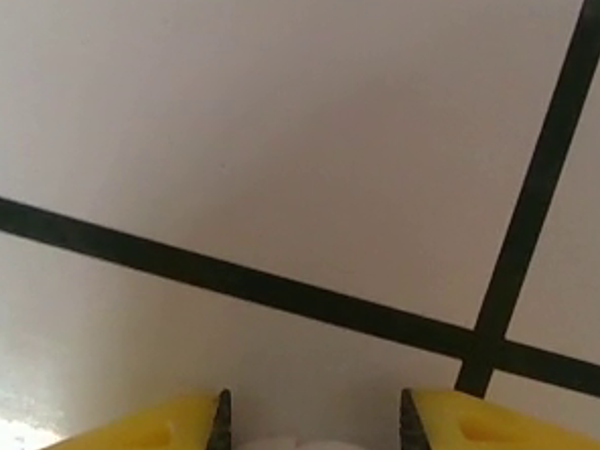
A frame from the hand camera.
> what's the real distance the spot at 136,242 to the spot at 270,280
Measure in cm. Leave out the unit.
1.6
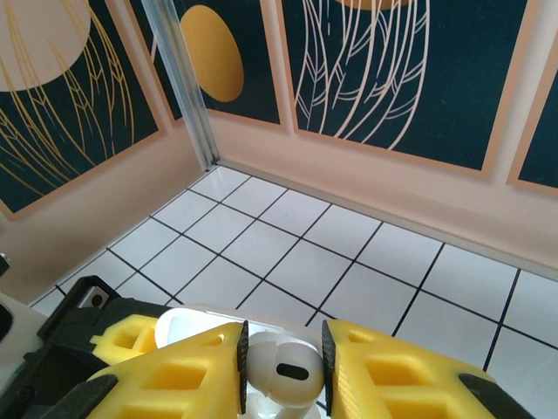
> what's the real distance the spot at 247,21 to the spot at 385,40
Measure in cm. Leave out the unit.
24.1
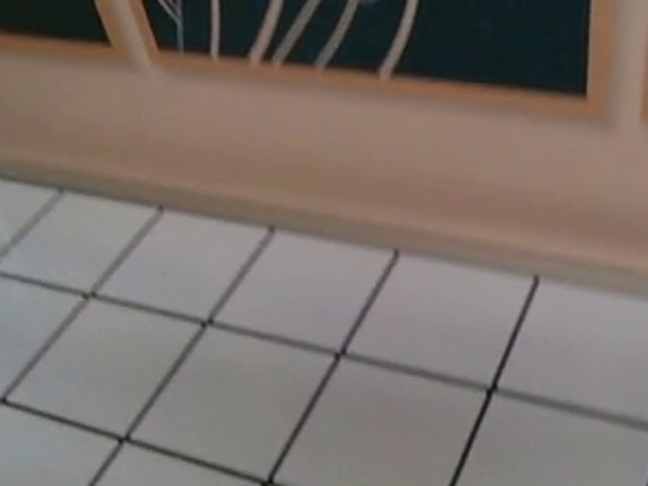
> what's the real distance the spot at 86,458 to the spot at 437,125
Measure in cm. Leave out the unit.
30.4
